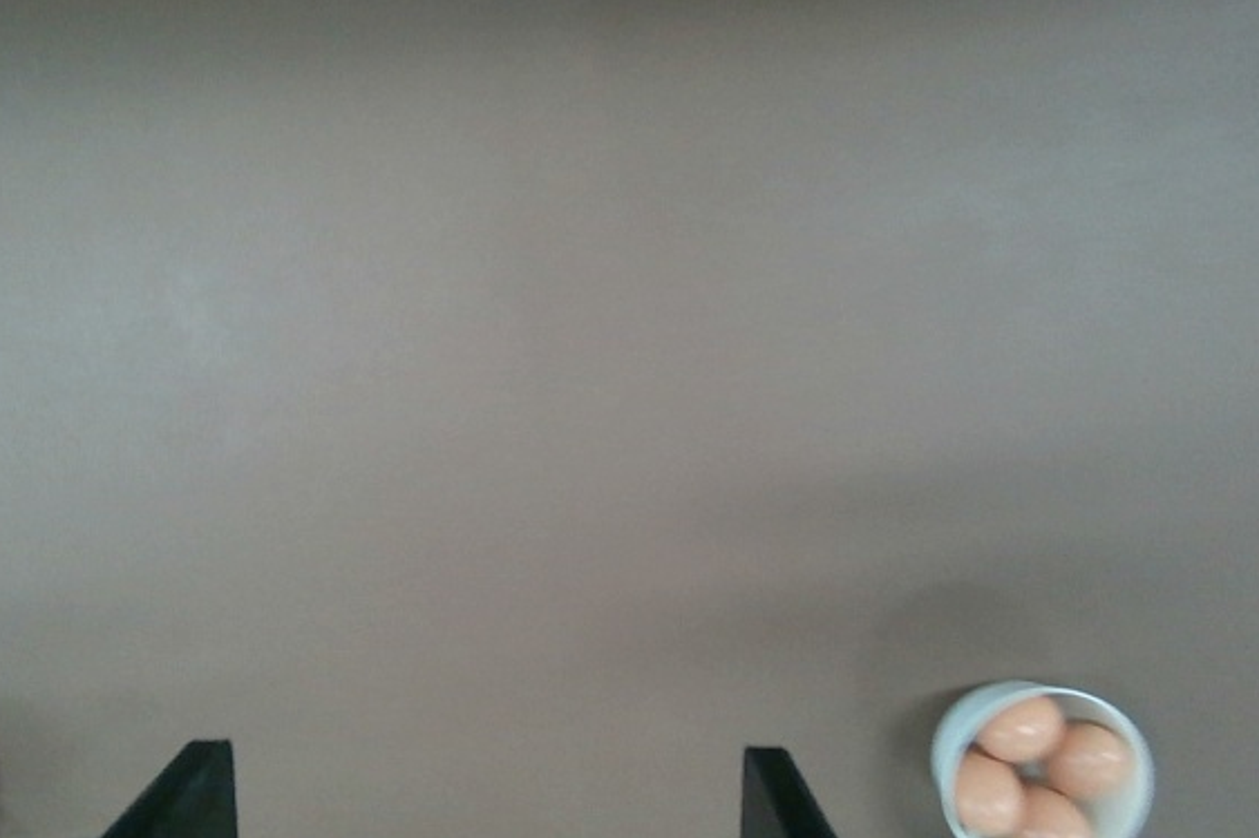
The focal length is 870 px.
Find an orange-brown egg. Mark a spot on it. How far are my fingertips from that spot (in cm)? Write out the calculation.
Where the fingertips would meet: at (496, 765), depth: about 16.4 cm
Orange-brown egg: at (1027, 727), depth: about 49.9 cm
Forward = object depth - fingertip depth = 49.9 - 16.4 = 33.5 cm
Right of the fingertips: about 28.7 cm
Down from the fingertips: about 10.2 cm
Total distance = sqrt(forward^2 + right^2 + down^2) = sqrt(33.5^2 + 28.7^2 + 10.2^2) = 45.3 cm
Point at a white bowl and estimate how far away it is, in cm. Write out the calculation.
Position in the image: (1116, 816)
Edge pixels: (935, 782), (1152, 782)
Size in the image = 1152 - 935 = 217 px
True size: about 12.7 cm
Distance from the camera = focal length * true size / size in the image = 870 * 12.7 / 217 = 50.9 cm
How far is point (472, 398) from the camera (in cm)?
52.6
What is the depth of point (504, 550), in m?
0.535
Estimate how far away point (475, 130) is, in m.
0.510
